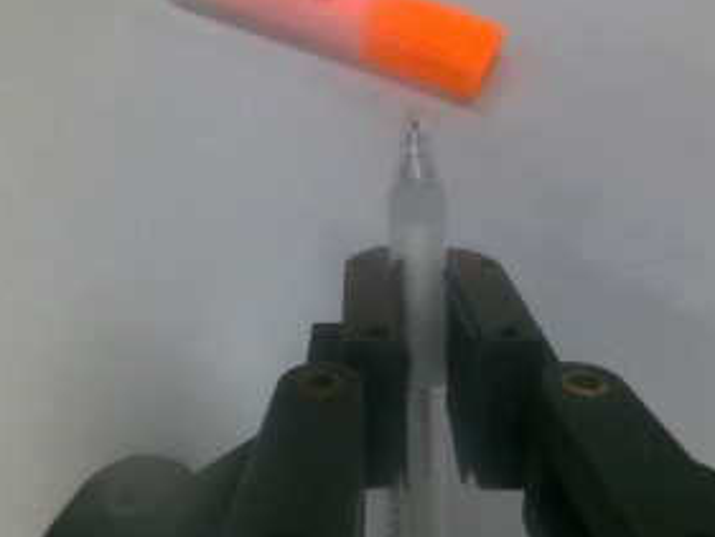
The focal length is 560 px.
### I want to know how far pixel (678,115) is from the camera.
6.6 in

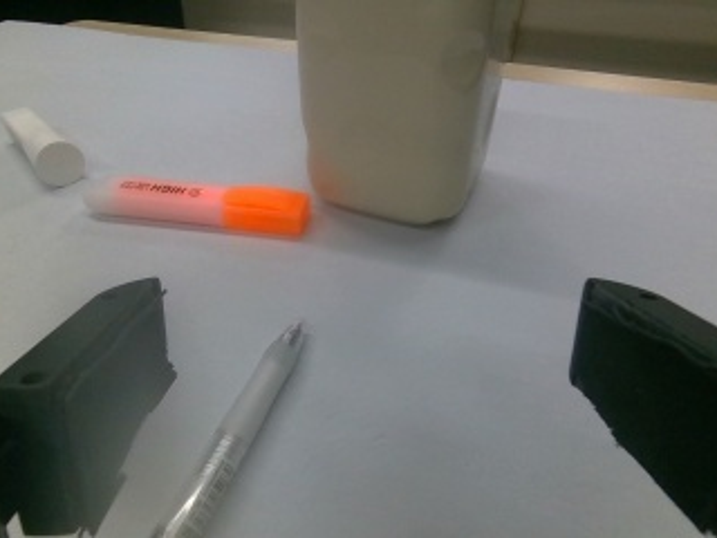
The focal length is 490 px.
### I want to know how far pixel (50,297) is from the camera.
8.1 in

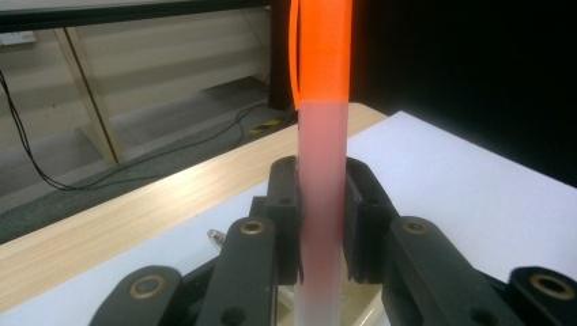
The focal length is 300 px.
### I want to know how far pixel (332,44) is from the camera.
3.1 in

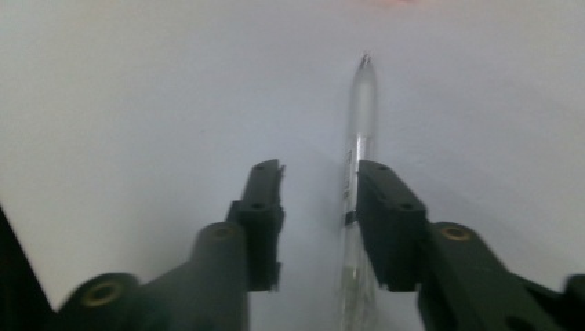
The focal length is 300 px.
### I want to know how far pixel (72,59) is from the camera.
7.7 in

